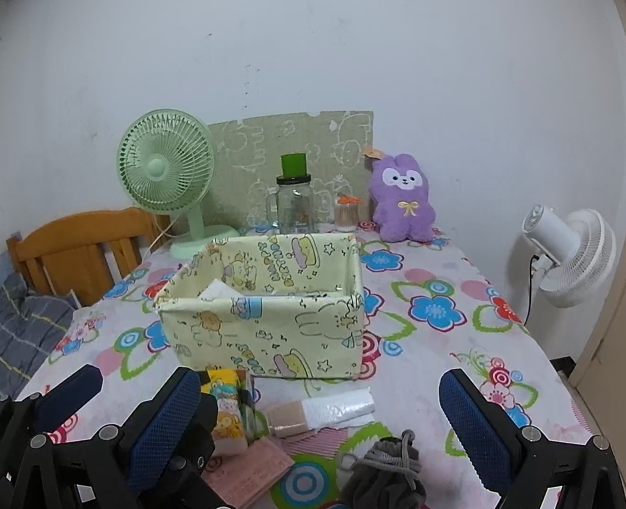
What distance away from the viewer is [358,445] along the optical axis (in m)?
0.20

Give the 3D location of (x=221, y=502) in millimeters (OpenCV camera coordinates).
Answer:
(-27, 70, 57)

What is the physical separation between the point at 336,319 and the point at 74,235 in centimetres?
97.3

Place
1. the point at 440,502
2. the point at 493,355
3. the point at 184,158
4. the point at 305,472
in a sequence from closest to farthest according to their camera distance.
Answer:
the point at 440,502 → the point at 305,472 → the point at 493,355 → the point at 184,158

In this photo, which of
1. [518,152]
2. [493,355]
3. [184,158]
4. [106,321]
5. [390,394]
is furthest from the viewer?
[518,152]

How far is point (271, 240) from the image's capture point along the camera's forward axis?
368mm

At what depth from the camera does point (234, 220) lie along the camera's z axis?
2.455ft

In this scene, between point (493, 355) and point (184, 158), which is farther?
point (184, 158)

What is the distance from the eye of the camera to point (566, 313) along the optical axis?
2.671 ft

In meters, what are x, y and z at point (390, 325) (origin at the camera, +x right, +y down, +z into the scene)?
(0.095, 0.086, 0.339)

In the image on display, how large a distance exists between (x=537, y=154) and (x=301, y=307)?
0.83 m

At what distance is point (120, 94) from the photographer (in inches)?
23.51

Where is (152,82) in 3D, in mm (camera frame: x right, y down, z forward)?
(-426, -477, 592)

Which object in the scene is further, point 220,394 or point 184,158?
point 184,158

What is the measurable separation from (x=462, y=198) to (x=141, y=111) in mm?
898

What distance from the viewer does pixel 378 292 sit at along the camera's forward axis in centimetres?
41.1

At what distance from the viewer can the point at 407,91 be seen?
59.8 cm

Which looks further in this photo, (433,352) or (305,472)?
(433,352)

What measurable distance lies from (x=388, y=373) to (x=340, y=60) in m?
0.66

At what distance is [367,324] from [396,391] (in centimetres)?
11.1

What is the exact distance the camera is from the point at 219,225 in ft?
2.32

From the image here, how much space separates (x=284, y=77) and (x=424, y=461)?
74.2 centimetres

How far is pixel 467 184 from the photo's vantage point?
26.56 inches
